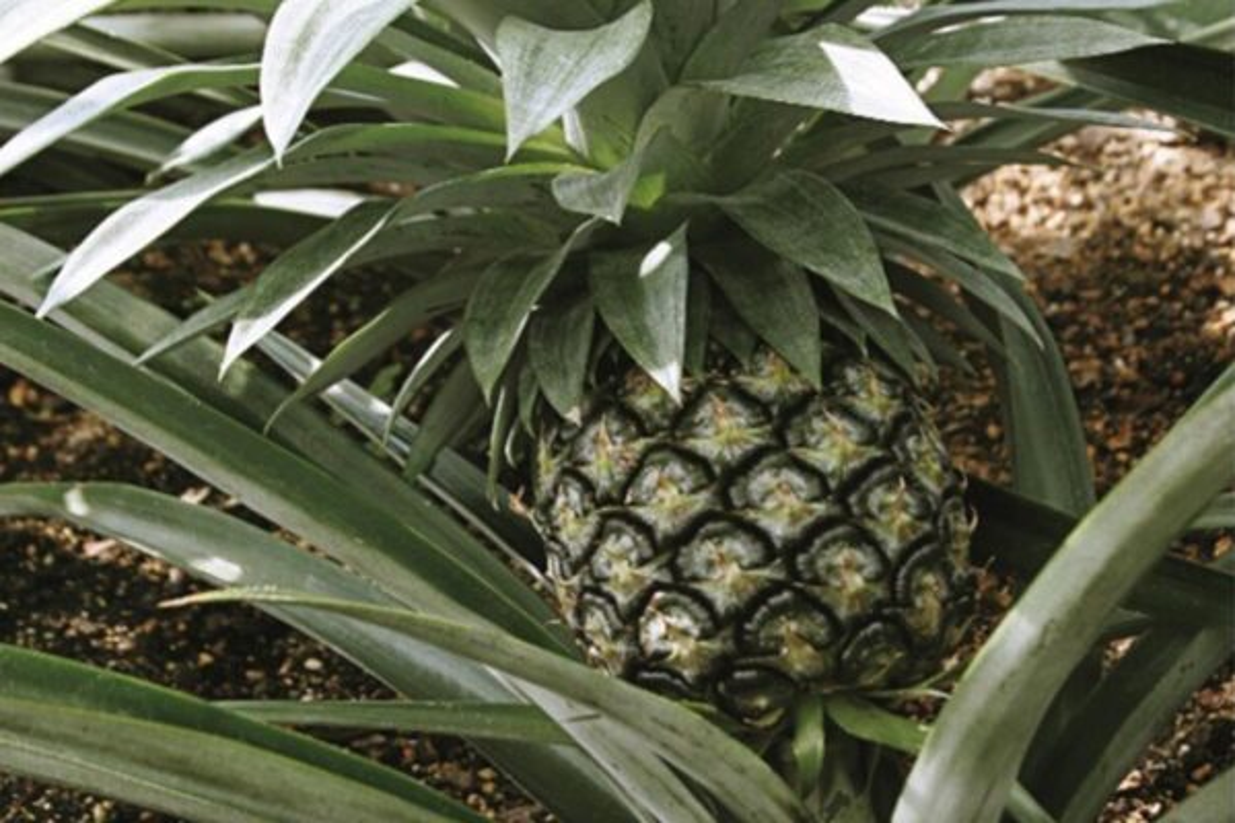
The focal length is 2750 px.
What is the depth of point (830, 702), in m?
0.750
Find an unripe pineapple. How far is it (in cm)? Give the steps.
Position in the image: (758, 533)
Edge pixels: (536, 517), (968, 546)
Span in pixels = sqrt((968 - 536)^2 + (546 - 517)^2) = 433 px
Actual span ≈ 11.5 cm
Depth = focal length * actual span / span in pixels = 2750 * 11.5 / 433 = 73.0 cm
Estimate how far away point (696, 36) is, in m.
0.736
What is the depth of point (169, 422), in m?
0.723
